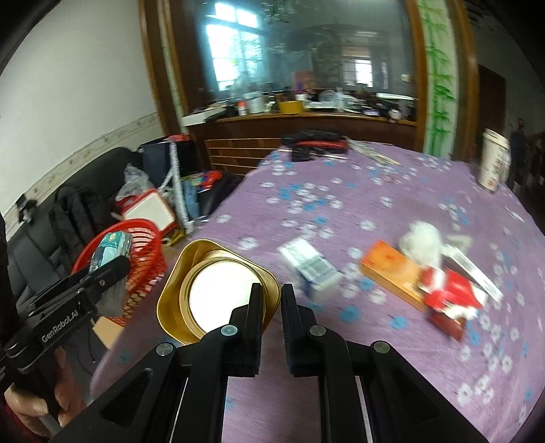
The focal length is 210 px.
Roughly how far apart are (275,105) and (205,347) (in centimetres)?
107.1

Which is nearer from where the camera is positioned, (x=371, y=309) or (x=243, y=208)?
(x=371, y=309)

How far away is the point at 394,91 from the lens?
0.651 meters

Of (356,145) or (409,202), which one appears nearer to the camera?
(409,202)

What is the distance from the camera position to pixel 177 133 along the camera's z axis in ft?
4.132

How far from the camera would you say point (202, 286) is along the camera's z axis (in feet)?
0.392

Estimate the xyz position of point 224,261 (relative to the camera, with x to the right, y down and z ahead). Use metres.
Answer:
(-0.027, 0.016, 0.123)

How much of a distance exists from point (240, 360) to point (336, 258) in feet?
0.767

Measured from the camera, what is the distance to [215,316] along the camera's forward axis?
0.380 ft

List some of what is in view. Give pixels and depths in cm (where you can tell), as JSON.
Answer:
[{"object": "orange box", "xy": [392, 269], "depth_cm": 21.6}, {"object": "red basket", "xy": [143, 245], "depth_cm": 36.0}, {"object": "white tissue wad", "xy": [422, 242], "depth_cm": 20.9}, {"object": "paper cup", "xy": [492, 160]}, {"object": "purple flowered tablecloth", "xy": [341, 191], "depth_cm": 40.2}, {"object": "red packet", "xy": [450, 296]}]

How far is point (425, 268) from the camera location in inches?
8.18

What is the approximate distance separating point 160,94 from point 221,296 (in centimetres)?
149.0

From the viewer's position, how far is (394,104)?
0.610m

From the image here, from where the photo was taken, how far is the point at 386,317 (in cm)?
19.6

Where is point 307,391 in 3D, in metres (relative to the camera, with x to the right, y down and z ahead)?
(0.036, 0.146, 0.154)

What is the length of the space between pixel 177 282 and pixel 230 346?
62mm

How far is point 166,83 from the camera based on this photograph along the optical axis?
3.311 feet

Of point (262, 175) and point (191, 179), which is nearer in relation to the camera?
point (262, 175)
